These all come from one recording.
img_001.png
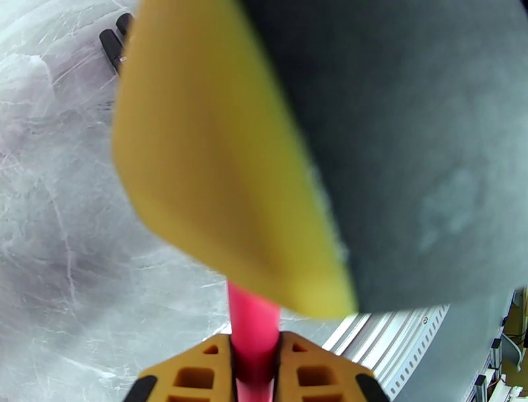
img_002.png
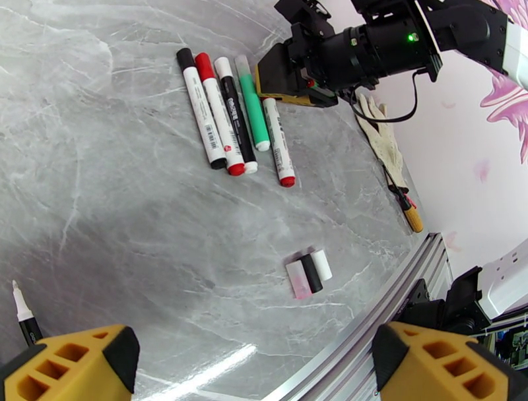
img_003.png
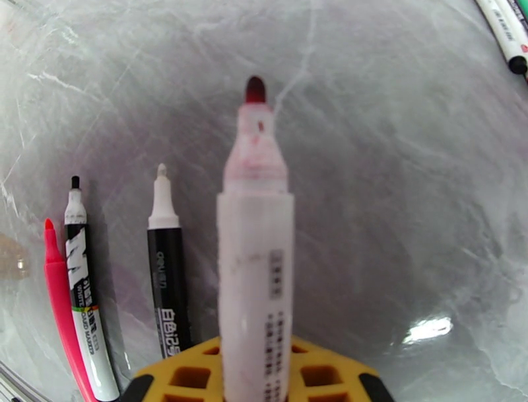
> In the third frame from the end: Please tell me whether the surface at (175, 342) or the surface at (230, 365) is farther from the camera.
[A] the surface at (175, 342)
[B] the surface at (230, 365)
[A] the surface at (175, 342)
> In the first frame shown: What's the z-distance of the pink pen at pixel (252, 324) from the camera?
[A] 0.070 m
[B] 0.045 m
[A] 0.070 m
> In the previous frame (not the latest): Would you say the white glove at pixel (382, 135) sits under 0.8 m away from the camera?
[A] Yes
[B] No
[A] Yes
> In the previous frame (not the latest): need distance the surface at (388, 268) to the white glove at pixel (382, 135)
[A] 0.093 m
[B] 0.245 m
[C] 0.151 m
[B] 0.245 m
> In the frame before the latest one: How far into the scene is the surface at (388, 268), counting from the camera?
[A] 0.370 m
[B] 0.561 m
[A] 0.370 m
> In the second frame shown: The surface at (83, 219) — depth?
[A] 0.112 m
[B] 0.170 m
[B] 0.170 m
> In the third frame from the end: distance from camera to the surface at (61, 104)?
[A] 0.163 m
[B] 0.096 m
[A] 0.163 m
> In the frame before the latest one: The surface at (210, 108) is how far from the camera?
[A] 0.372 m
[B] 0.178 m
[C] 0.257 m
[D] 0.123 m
[C] 0.257 m
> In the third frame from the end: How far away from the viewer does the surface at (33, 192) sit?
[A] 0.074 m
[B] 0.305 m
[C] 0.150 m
[C] 0.150 m
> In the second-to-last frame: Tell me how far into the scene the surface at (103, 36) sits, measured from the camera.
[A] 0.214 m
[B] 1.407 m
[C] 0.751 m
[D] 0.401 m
[A] 0.214 m
